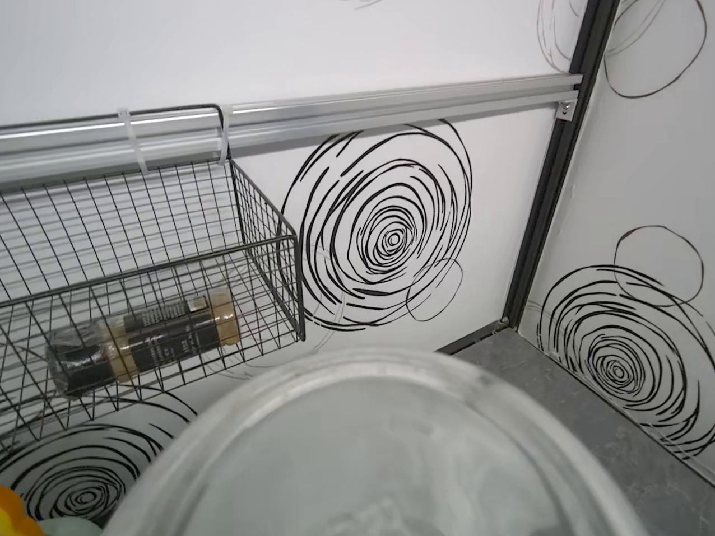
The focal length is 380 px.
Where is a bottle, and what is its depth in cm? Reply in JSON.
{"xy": [101, 350], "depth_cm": 22.5}
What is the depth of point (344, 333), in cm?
58.2
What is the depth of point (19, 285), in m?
0.312
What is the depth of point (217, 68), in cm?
33.1
